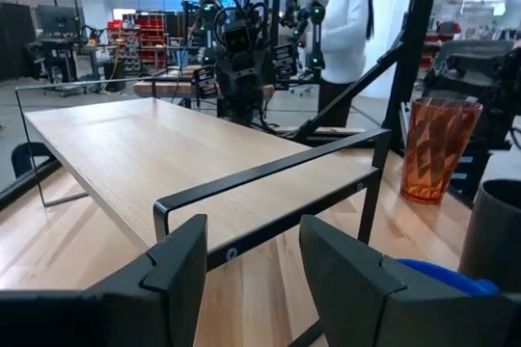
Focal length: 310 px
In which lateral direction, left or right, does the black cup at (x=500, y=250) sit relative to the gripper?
Right.
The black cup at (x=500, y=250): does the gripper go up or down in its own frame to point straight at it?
Down.
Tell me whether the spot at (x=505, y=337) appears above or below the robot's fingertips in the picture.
Below.
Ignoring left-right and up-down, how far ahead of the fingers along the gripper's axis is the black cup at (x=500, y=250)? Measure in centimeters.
12 cm.
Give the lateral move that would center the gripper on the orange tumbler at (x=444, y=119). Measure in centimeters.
29 cm right.
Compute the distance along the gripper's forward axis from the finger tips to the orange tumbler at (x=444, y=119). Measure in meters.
0.34 m.
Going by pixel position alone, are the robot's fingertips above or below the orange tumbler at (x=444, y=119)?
Below.
